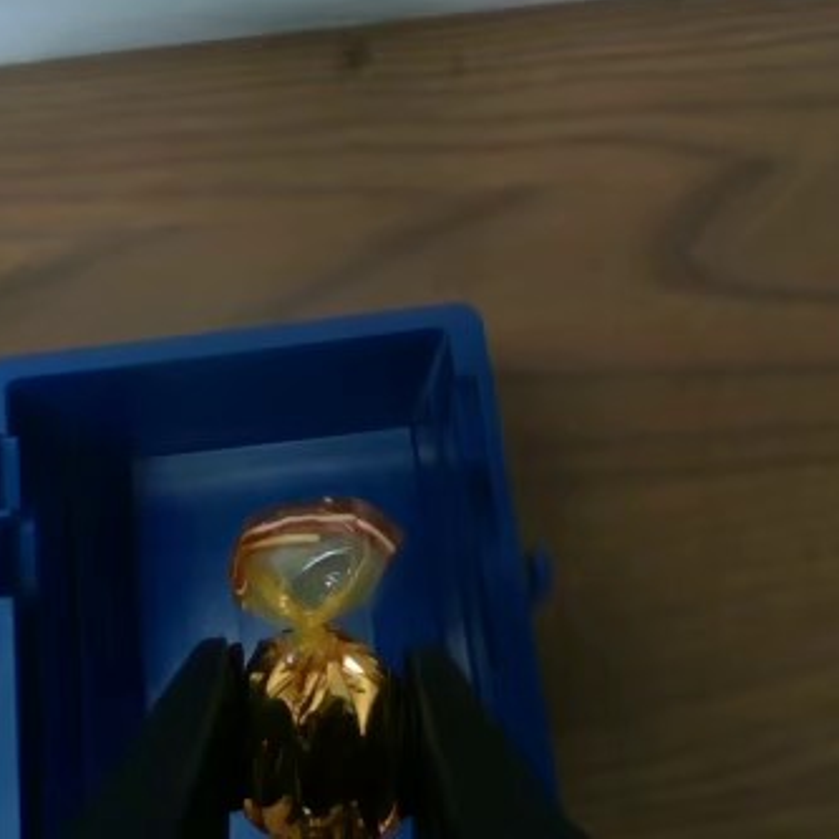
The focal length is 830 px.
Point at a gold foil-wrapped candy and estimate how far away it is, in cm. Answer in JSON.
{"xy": [318, 547], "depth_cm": 8.9}
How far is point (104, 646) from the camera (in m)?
0.19
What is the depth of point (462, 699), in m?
0.08
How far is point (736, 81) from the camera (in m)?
0.27
